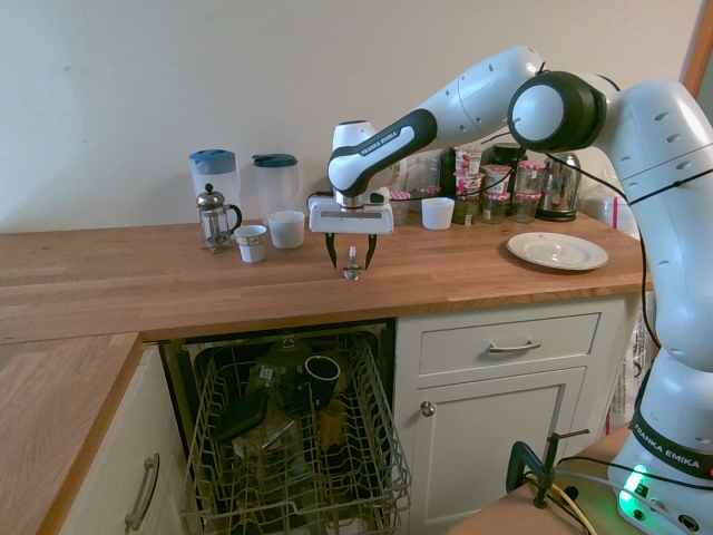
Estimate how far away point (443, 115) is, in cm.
72.8
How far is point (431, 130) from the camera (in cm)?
73.4
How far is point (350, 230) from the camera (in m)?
1.054
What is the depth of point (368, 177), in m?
0.832
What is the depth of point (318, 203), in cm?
103.2
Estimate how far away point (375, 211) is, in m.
1.028
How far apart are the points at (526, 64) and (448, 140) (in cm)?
16.2
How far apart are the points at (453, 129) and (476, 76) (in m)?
0.086
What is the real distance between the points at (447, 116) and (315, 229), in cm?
44.1
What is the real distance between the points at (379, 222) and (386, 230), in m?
0.025
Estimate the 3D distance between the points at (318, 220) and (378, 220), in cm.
14.1
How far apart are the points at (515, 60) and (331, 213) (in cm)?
52.0
